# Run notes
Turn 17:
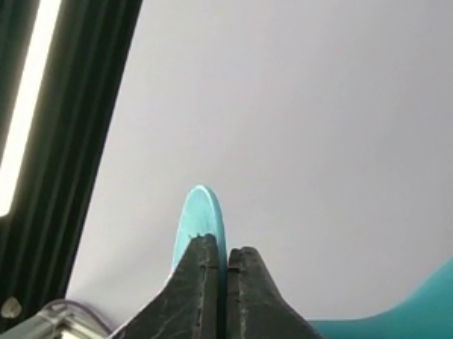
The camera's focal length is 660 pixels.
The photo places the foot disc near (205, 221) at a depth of 152 millimetres.
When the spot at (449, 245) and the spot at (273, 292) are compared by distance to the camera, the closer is the spot at (273, 292).
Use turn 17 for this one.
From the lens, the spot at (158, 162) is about 886 millimetres away.
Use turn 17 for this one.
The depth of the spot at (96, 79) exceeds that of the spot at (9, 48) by 439 millimetres.
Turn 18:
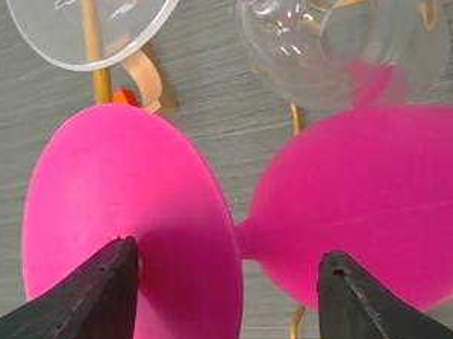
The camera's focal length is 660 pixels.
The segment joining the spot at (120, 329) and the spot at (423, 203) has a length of 117 millimetres.
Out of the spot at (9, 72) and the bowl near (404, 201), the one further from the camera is the spot at (9, 72).
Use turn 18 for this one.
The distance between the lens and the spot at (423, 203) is 206 millimetres.
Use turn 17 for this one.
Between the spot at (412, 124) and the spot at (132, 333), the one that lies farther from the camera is the spot at (412, 124).
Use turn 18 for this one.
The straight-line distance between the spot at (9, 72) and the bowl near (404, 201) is 591 millimetres.
